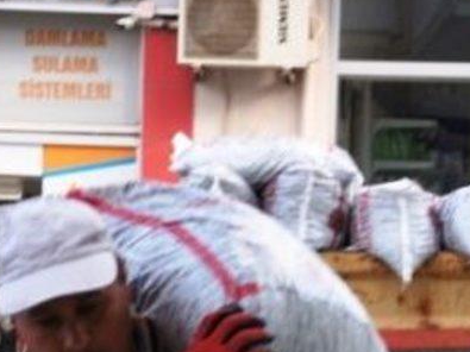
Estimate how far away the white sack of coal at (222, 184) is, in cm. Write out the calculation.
Opposite edges: (178, 175), (256, 197)
Actual span ≈ 28.9 cm
Span in the image = sqrt((256 - 178)^2 + (197 - 175)^2) = 81 px
Focal length ≈ 2010 px
Distance from the camera = focal length * actual span / span in the image = 2010 * 28.9 / 81 = 717.1 cm
